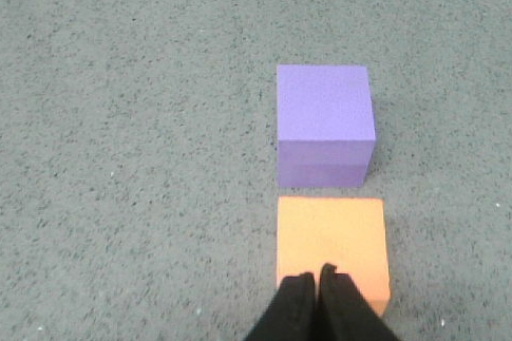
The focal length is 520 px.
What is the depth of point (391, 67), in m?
0.425
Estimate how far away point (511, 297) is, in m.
0.334
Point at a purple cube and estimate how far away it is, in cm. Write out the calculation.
Location: (325, 111)
Endpoints: (326, 65), (326, 186)
Span in pixels = 186 - 65 = 121 px
Physical span ≈ 8.0 cm
Distance from the camera = focal length * physical span / span in pixels = 520 * 8.0 / 121 = 34.4 cm
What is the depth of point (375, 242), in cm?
27.7
